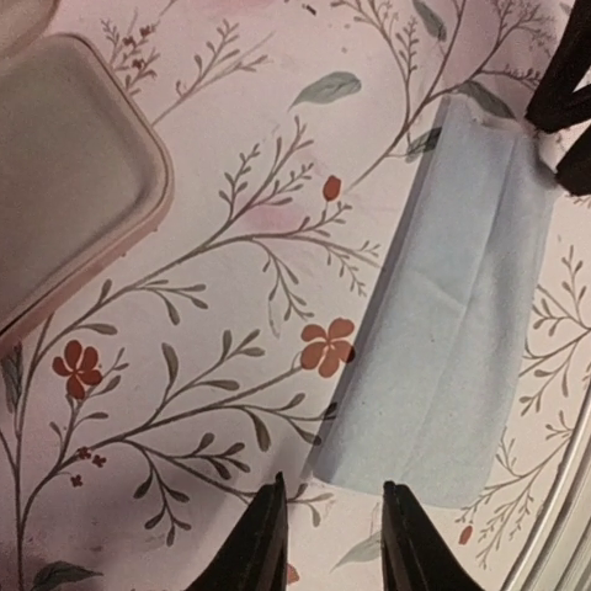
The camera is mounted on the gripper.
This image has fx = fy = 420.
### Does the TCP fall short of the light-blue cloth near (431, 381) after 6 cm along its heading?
No

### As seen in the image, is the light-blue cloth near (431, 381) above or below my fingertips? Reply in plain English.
In the image, the light-blue cloth near (431, 381) is above the fingertips.

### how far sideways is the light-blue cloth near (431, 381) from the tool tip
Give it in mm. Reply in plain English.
To be in line with the light-blue cloth near (431, 381), the fingertips should slide 32 mm to the right.

